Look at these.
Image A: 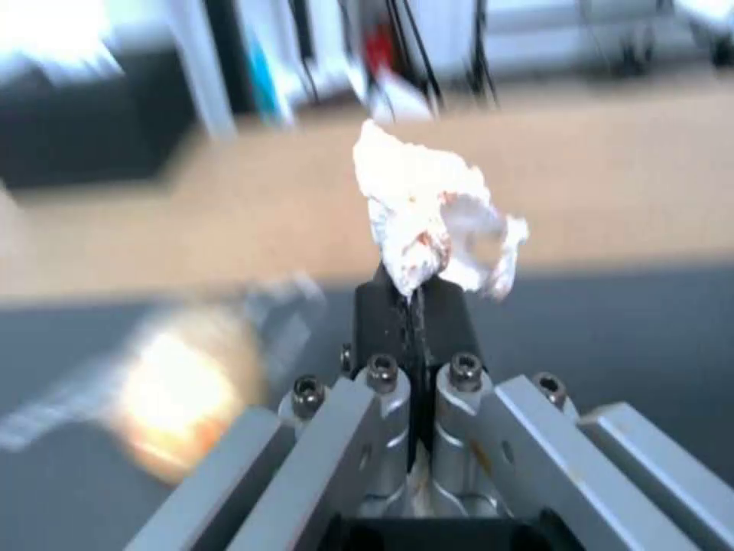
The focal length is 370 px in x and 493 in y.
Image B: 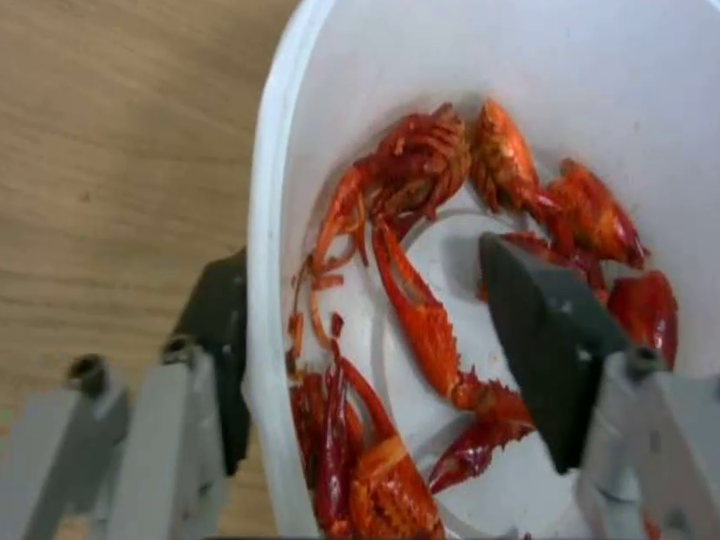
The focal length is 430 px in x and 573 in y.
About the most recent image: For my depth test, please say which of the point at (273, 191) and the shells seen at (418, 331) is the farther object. the shells seen at (418, 331)
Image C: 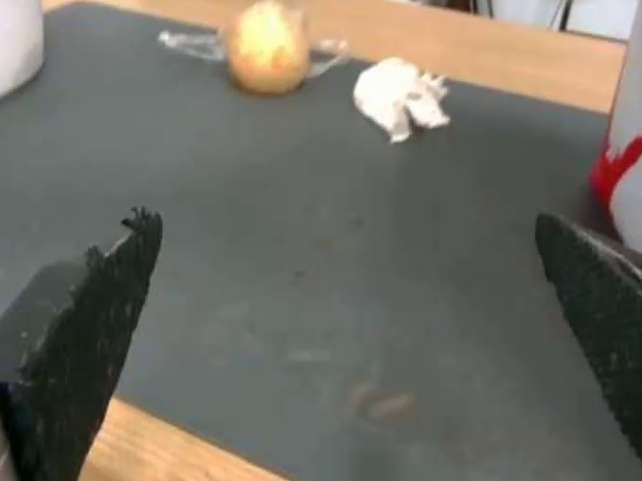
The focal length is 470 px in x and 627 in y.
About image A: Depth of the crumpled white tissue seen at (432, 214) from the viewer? 0.128 m
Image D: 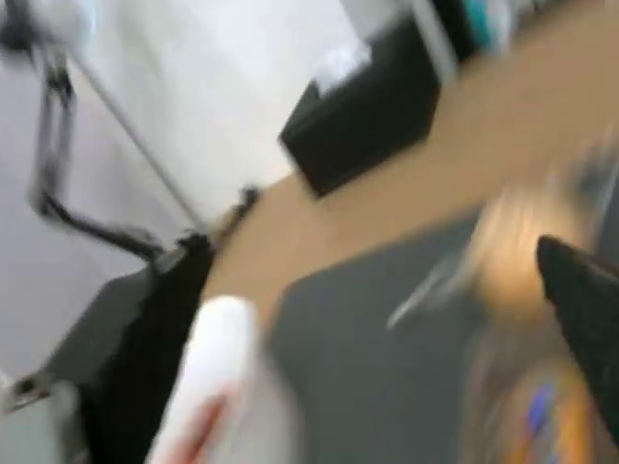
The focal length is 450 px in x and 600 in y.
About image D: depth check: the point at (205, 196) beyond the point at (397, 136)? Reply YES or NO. YES
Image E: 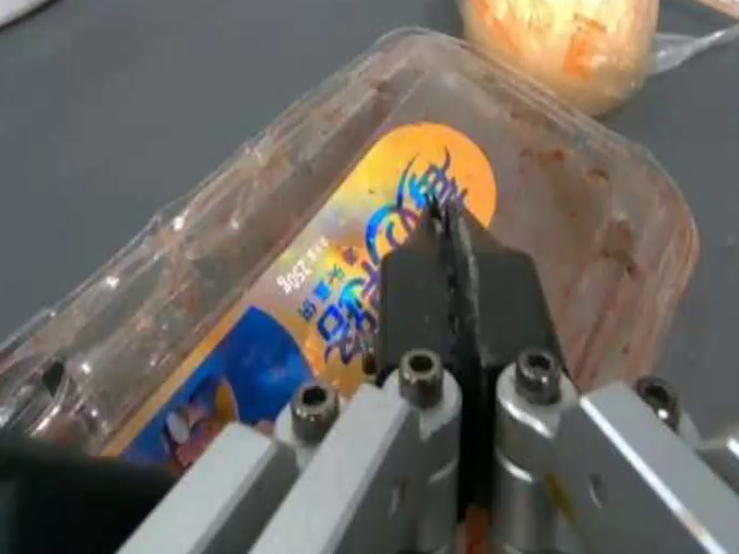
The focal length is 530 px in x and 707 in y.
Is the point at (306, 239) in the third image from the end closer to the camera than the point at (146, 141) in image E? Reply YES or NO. NO
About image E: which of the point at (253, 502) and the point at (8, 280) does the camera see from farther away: the point at (8, 280)
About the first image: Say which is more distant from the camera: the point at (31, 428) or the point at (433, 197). the point at (31, 428)
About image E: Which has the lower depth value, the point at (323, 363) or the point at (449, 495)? the point at (449, 495)
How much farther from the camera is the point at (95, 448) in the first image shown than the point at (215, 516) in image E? 0.144 m
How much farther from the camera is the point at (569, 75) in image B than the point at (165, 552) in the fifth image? 0.122 m
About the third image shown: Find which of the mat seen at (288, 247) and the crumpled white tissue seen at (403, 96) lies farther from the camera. the crumpled white tissue
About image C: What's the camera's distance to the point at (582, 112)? 0.458 m
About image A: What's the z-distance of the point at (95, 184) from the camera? 0.376 m
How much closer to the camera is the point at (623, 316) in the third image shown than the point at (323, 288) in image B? 0.083 m
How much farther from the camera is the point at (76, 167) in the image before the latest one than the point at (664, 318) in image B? 0.865 m
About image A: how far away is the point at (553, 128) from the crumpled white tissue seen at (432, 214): 0.321 m
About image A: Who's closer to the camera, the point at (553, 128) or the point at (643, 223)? the point at (643, 223)
